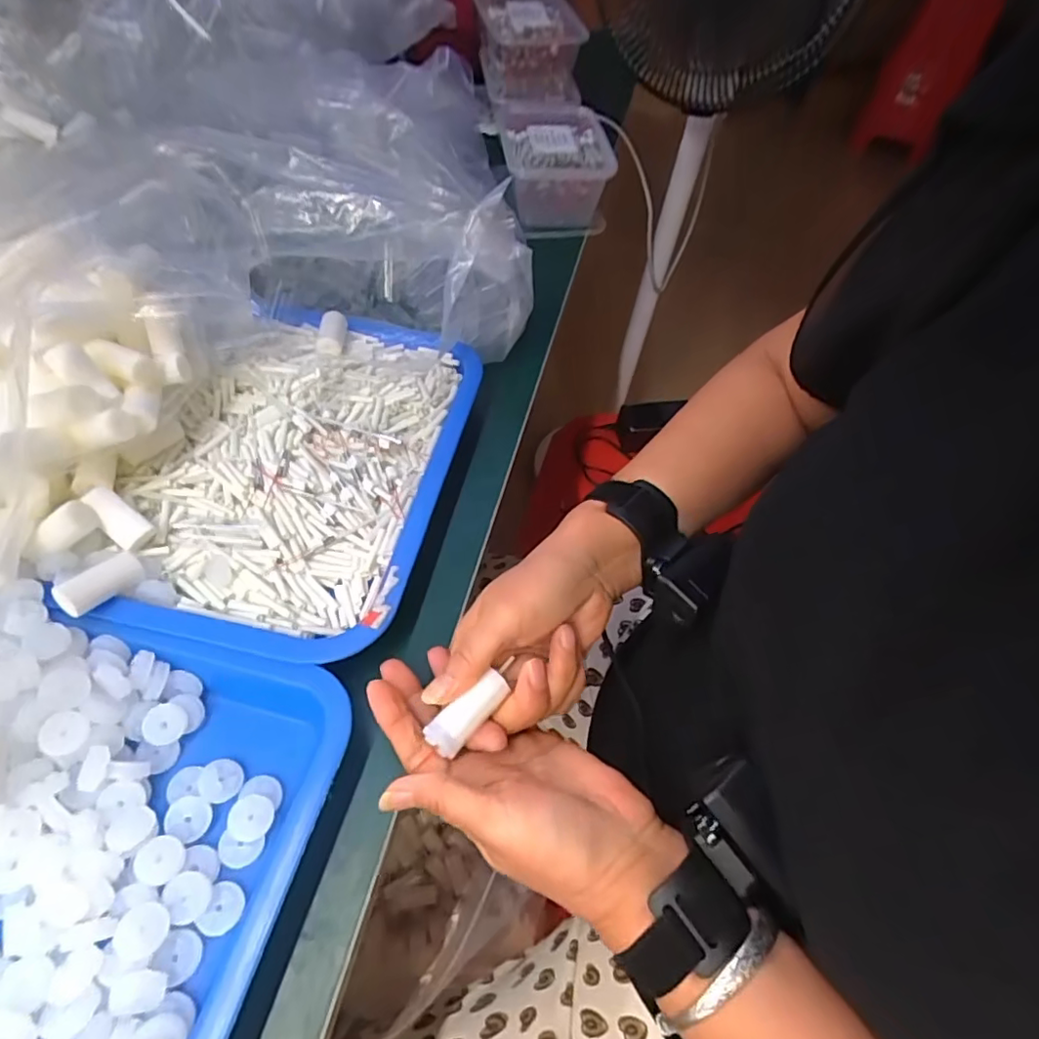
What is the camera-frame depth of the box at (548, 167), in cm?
66.5
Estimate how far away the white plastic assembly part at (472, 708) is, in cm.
30.2
